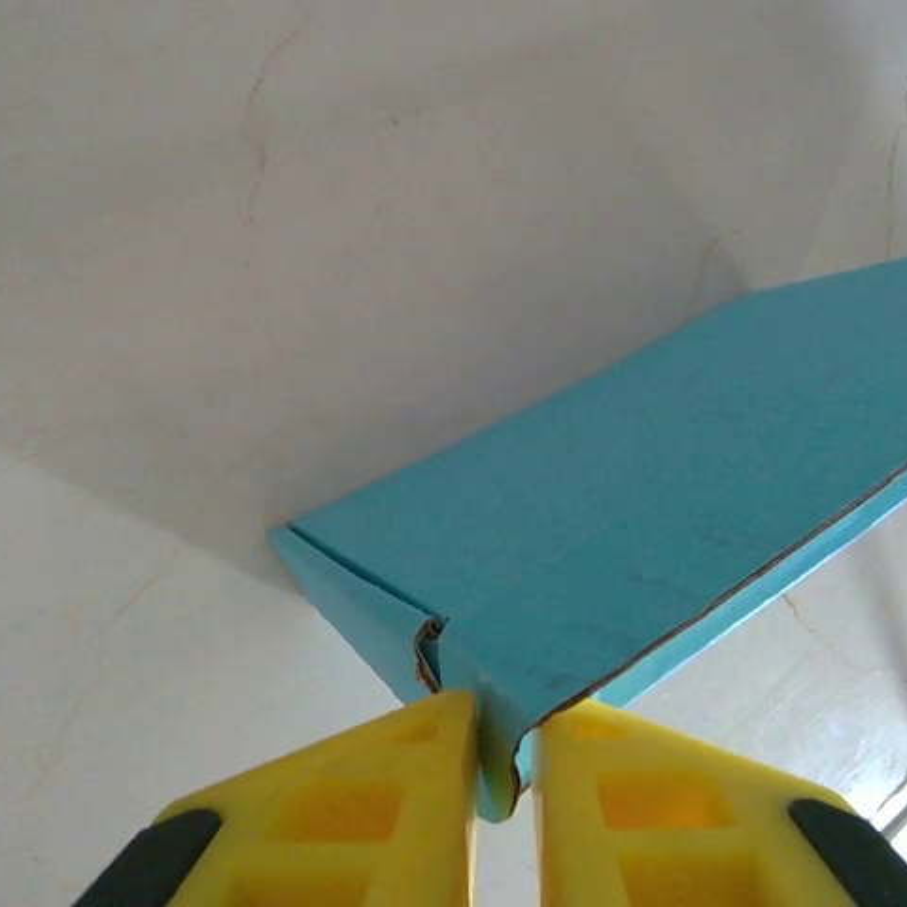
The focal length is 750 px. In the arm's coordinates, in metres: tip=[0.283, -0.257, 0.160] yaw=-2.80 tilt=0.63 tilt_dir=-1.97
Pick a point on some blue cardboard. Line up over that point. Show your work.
Blue cardboard: pixel (598, 533)
Going straight down, the gripper lands at: (446, 686)
Offset right in the image ≈ 0.028 m
Offset up in the image ≈ 0.021 m
Image right, in the arm's axes = (cos(yaw), sin(yaw)) = (cos(-2.80), sin(-2.80)) = (-0.942, -0.335)
Image up, in the arm's axes = (-sin(yaw), cos(yaw)) = (0.335, -0.942)
Move = offset right · image right + offset up · image up = 0.028 · (-0.942, -0.335) + 0.021 · (0.335, -0.942) = (-0.019, -0.029) m
New position = tip + move = (0.283, -0.257) + (-0.019, -0.029) = (0.264, -0.286) m
Length of the move = √((-0.019)² + (-0.029)²) = 0.035 m
Lined up to begin with (within 0.02 m)? 0.035 ≥ 0.02, so no
